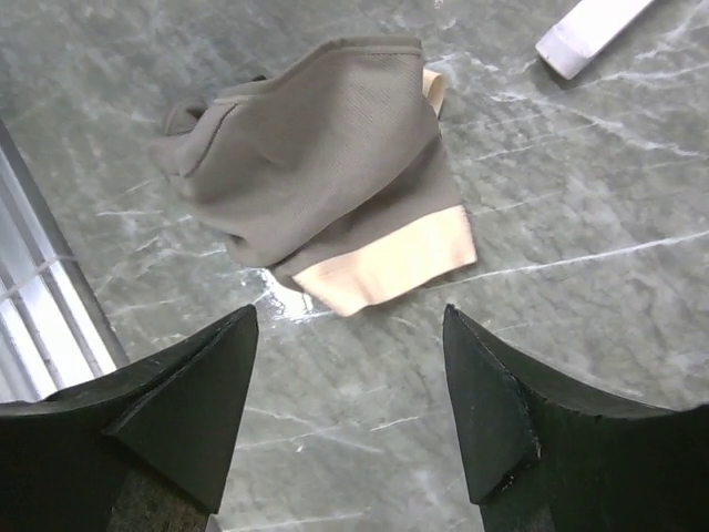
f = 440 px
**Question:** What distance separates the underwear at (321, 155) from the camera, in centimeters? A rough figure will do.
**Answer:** 23

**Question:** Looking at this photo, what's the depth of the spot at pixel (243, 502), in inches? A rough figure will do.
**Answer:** 11

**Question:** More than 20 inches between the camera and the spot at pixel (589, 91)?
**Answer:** Nope

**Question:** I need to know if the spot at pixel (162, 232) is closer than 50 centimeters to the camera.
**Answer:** Yep

